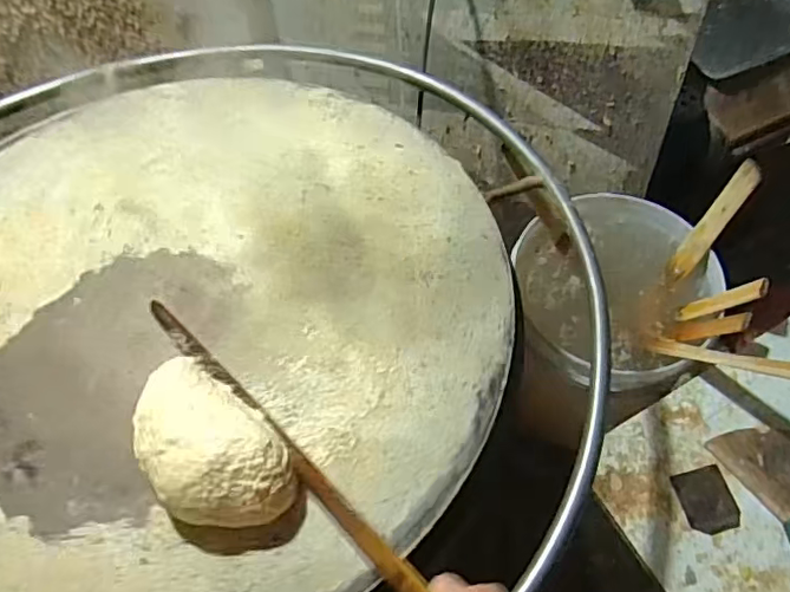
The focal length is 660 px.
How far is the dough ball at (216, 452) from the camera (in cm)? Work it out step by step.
Opposite edges: (189, 356), (189, 525)
True span ~ 13.3 cm
Span in the image = 525 - 356 = 169 px
Distance = focal length * true span / span in the image = 660 * 13.3 / 169 = 51.9 cm
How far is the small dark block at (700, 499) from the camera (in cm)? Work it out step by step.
Opposite edges: (693, 469), (721, 532)
True span ~ 7.7 cm
Span in the image = sqrt((721 - 693)**2 + (532 - 469)**2) = 69 px
Distance = focal length * true span / span in the image = 660 * 7.7 / 69 = 73.7 cm
